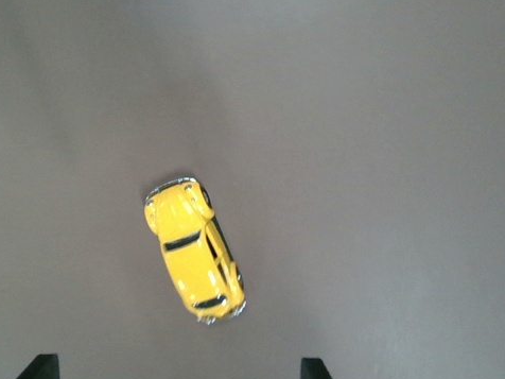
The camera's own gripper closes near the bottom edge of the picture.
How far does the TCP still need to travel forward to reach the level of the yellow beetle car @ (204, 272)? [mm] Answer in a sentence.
In the gripper's forward direction, the gap from the tips to the yellow beetle car @ (204, 272) measures 127 mm.
